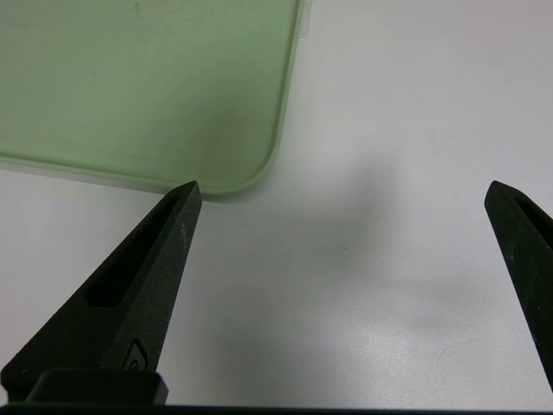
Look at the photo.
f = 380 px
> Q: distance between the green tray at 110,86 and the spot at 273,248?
Looks like 14.5 cm.
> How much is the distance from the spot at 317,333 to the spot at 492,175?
Around 14.1 cm.
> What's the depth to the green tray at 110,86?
Somewhere near 24.5 cm.
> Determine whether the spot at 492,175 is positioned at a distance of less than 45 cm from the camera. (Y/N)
Y
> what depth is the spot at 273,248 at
22.3 cm.
